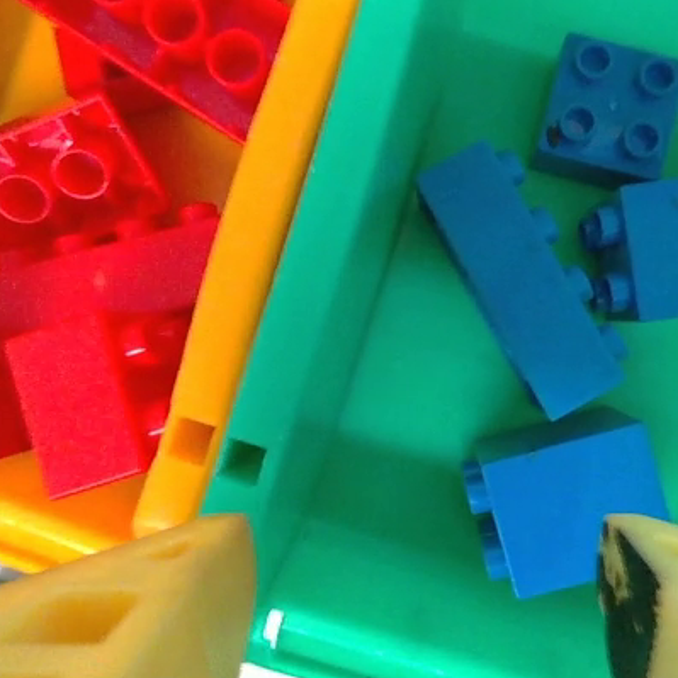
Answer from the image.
Which way should the red lego located at (182,22) slide to reach the farther side edge of the photo, left or right?
=> right
Viewed upside down, would the blue brick located at (531,299) look lower in the photo than the red lego located at (182,22)?
=> no
To touch the blue brick located at (531,299) and then the red lego located at (182,22), should the gripper travel to the left or right?
=> left
With y measured upward from the image's bottom edge, is the y of the red lego located at (182,22) greater than the y of the blue brick located at (531,299)?
=> yes
